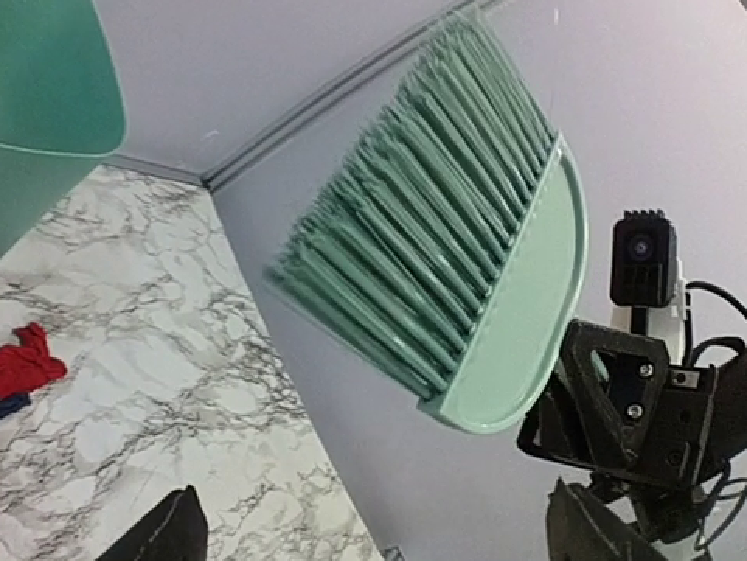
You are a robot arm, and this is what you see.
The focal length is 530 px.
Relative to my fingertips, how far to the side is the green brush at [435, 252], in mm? 17 right
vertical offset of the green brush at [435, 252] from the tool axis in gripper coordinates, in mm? 25 up
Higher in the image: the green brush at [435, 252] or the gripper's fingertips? the green brush at [435, 252]
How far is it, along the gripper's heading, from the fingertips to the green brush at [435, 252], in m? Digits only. 0.069
